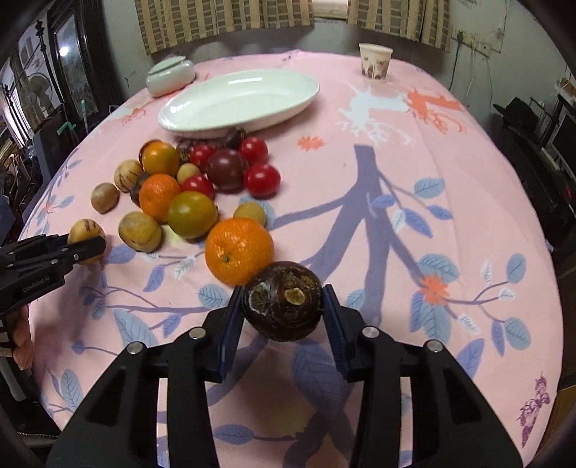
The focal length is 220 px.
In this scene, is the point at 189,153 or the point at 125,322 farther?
the point at 189,153

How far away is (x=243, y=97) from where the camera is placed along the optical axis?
32.9 centimetres

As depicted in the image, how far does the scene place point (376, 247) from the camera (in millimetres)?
164

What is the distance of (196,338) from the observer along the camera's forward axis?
7.1cm

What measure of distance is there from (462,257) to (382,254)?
82mm

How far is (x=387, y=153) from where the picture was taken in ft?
0.740

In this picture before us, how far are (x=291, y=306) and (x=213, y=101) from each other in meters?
0.384

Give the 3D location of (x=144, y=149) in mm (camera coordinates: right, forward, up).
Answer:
(-173, 218, 105)

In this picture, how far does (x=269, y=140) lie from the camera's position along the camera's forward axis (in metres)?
0.252

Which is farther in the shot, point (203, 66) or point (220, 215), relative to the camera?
point (203, 66)

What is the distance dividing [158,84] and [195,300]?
0.552 metres

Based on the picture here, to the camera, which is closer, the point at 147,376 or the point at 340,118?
the point at 147,376

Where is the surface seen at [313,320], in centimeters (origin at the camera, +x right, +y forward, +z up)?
(1.4, 10.4, -4.2)

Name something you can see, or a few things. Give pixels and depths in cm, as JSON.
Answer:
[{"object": "dark chestnut-like fruit", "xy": [283, 301], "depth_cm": 10.3}]

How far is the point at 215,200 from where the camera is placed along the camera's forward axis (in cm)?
20.5

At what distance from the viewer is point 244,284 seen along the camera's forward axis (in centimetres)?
13.3

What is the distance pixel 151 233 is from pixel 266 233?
10.4cm

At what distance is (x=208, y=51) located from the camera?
0.836m
